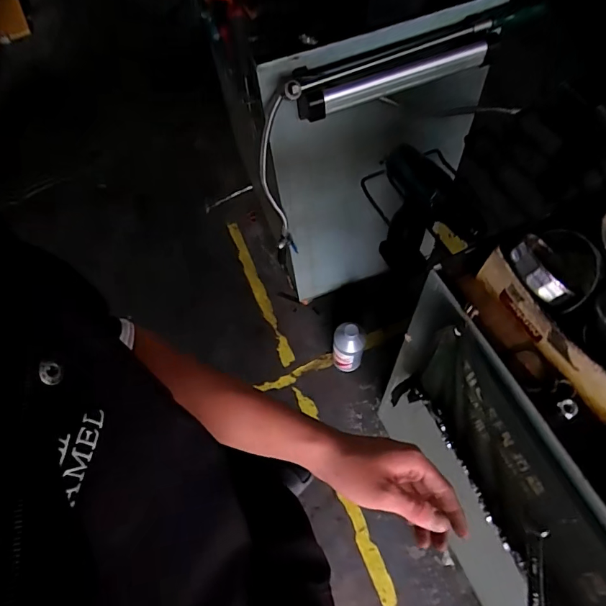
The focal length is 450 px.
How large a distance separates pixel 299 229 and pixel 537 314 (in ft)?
2.512

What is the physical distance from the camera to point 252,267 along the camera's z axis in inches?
66.96

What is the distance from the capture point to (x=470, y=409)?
1.779 feet

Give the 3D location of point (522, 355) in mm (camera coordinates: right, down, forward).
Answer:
(240, 57, 488)

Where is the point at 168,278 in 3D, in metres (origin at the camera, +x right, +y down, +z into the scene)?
(-0.518, -0.096, 1.720)

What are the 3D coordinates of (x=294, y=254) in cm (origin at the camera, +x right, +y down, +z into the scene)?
(-2.4, -13.1, 120.4)

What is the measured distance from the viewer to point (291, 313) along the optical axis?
159.6cm

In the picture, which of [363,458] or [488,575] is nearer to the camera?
[363,458]

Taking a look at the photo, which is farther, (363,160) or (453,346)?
(363,160)

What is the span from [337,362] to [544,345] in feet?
3.137

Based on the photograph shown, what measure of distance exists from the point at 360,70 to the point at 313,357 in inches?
38.07

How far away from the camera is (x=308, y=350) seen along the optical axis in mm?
1537

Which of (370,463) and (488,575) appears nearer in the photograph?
(370,463)

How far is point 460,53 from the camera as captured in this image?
749mm

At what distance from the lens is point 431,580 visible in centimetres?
123.4

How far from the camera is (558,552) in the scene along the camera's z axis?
1.533 ft

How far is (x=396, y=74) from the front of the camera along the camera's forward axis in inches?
29.18

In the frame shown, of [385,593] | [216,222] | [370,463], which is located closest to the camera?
[370,463]

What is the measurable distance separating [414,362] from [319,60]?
527 mm

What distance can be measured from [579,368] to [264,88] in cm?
62.7

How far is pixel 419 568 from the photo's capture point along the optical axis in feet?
4.094

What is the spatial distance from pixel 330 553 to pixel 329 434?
104.0 centimetres

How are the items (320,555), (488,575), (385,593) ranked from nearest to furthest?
(320,555)
(488,575)
(385,593)
